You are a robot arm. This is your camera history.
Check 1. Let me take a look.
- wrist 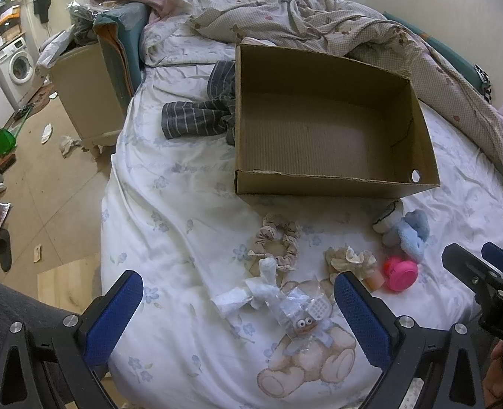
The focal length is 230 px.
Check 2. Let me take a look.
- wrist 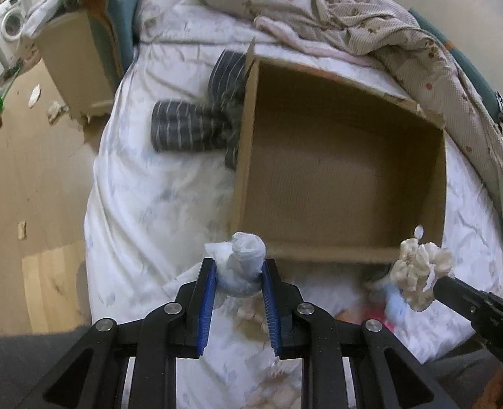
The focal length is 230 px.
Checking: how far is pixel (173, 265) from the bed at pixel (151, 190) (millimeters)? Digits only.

106

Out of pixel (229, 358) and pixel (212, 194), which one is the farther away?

pixel (212, 194)

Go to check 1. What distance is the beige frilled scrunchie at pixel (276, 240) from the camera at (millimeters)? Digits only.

261

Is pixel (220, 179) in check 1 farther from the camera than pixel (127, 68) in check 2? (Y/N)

N

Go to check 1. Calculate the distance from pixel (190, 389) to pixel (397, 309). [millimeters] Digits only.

263

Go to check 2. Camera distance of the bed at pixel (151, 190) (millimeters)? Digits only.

285

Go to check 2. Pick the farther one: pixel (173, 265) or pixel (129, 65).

pixel (129, 65)

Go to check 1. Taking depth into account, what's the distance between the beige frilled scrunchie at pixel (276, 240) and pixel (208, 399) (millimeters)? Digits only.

196

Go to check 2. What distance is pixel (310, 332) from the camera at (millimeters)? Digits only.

68

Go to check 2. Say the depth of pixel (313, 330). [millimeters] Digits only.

68

